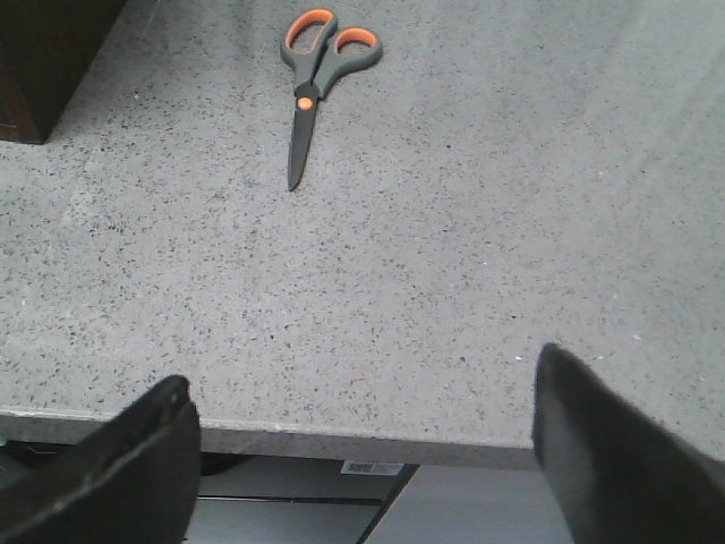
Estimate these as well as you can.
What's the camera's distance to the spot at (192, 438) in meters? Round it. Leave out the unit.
0.11
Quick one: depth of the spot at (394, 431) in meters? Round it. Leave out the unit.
0.28
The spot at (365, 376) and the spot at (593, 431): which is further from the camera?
spot at (365, 376)
